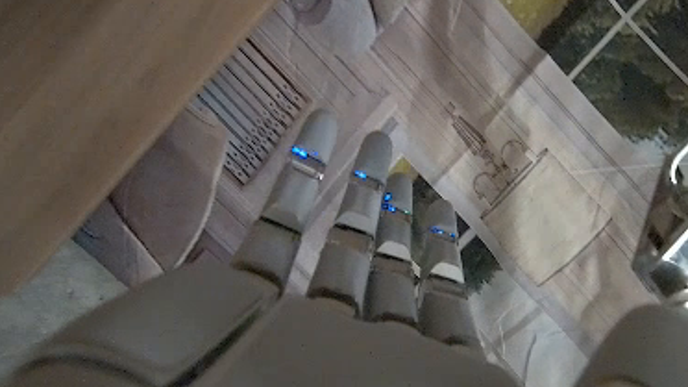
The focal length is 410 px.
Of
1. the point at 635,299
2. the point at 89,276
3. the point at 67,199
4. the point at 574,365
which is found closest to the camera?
the point at 635,299

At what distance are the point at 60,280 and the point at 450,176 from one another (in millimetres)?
561

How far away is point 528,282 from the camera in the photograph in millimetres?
466

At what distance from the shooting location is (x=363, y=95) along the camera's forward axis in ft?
1.67

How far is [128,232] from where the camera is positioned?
0.58 meters

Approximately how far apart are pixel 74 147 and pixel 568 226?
51.9 cm

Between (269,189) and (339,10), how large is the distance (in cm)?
21.9

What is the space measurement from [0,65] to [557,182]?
1.597 ft

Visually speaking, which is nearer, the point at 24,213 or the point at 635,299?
the point at 635,299

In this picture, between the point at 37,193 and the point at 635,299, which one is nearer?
the point at 635,299

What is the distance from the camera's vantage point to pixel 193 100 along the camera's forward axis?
1.866 feet

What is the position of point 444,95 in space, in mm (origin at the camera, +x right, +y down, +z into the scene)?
(123, -107, 488)

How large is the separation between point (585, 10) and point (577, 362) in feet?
1.23

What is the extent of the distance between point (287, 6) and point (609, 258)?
0.46m

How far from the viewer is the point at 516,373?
0.49m

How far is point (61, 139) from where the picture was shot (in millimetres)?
437

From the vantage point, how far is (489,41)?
0.45 metres

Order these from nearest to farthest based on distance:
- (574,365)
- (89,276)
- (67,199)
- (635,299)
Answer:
(635,299) → (574,365) → (67,199) → (89,276)

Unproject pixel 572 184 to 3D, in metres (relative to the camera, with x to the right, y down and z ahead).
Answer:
(0.259, -0.010, 0.430)

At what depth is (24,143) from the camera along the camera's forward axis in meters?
0.41

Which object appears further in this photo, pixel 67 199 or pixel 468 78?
pixel 67 199

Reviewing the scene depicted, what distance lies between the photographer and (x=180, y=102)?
524 millimetres

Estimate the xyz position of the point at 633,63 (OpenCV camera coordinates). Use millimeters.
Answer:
(302, -126, 394)
